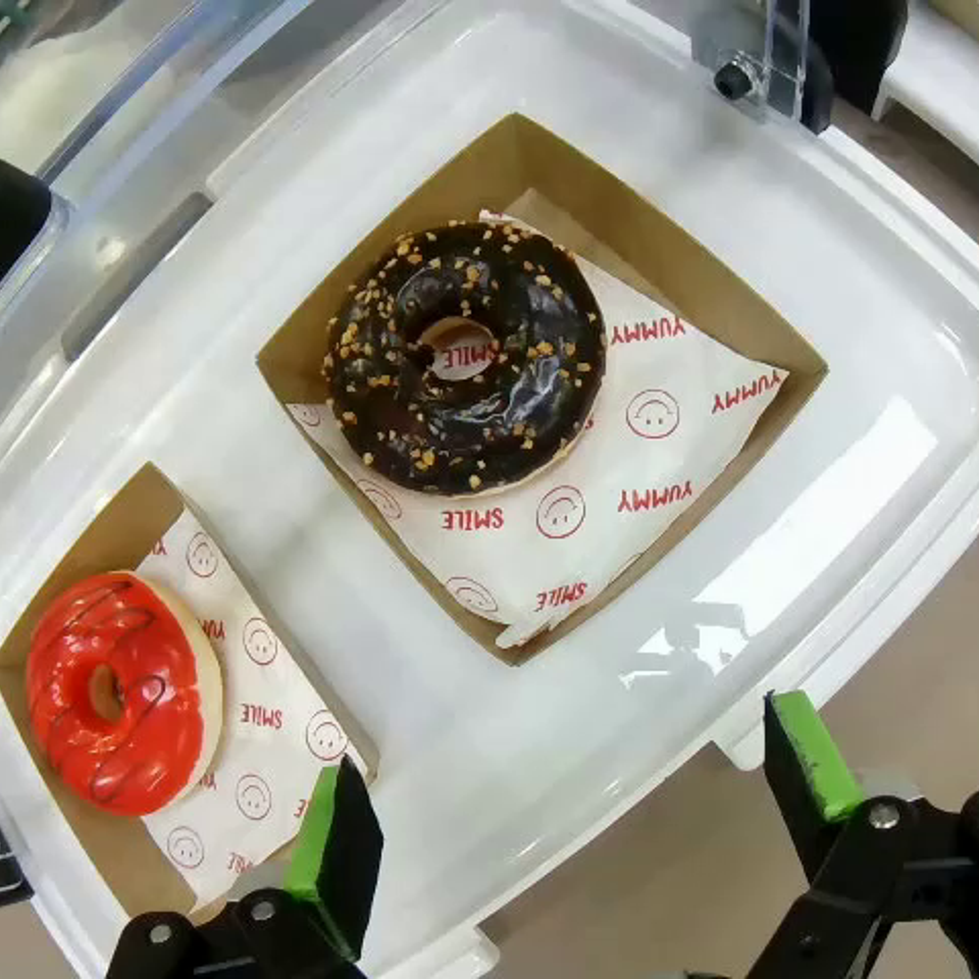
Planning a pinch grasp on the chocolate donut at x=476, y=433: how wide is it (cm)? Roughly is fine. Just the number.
9
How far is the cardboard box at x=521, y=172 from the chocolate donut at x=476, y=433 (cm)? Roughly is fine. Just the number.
10
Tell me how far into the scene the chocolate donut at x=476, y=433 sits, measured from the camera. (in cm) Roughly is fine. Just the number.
22
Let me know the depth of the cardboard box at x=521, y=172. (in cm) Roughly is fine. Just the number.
24
